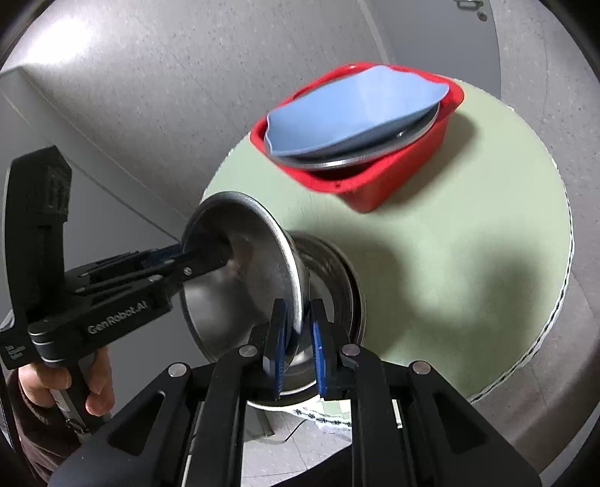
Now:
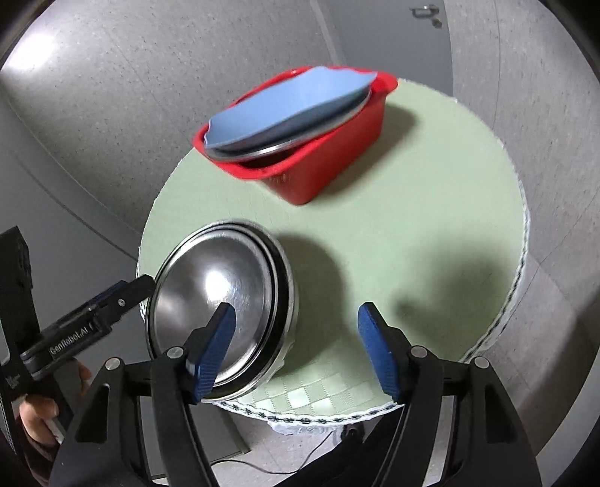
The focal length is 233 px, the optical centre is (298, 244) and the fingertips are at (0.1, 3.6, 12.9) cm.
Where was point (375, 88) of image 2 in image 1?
[444, 102]
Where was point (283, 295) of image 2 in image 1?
[357, 305]
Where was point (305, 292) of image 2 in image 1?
[371, 302]
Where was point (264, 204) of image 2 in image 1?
[327, 208]
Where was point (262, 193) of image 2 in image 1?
[325, 196]
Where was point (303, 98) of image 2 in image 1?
[368, 103]
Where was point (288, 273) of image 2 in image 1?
[357, 284]
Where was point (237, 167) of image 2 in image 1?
[306, 176]
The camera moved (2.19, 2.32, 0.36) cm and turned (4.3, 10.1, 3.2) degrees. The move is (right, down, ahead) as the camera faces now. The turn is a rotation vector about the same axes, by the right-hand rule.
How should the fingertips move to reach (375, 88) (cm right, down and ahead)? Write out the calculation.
Match in image 1: (444, 102)
Lens distortion: too large to triangulate
Depth ≈ 19.6 cm
Right of the camera ≈ 8.2 cm
Down from the camera ≈ -16.6 cm
From the fingertips = (right, down, depth) - fingertips = (8.2, -16.6, 19.6) - (0.1, 3.6, 12.9) = (8.1, -20.2, 6.7) cm
Is that point where the fingertips would close? no
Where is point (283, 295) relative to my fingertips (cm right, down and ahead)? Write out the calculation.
Match in image 1: (357, 305)
Lens distortion: too large to triangulate
Depth ≈ 13.1 cm
Right of the camera = (x - centre x) × depth / focal length = (283 - 298) × 13.1 / 233 = -0.8 cm
Down from the camera = (y - centre y) × depth / focal length = (295 - 244) × 13.1 / 233 = 2.9 cm
From the fingertips = (right, down, depth) - fingertips = (-0.8, 2.9, 13.1) - (0.1, 3.6, 12.9) = (-0.9, -0.7, 0.2) cm
Is that point where the fingertips would close? yes
